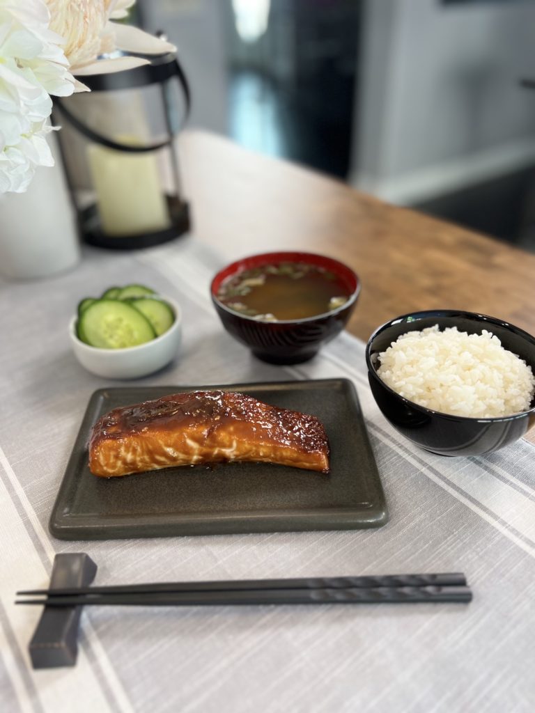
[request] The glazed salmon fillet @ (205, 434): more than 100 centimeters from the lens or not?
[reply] No
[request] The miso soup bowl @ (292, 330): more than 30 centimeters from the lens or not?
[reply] Yes
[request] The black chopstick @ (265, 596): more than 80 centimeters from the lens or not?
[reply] No
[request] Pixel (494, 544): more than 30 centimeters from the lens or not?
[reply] Yes
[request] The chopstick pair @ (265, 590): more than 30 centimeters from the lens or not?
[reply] Yes
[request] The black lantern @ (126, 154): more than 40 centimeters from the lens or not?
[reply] Yes
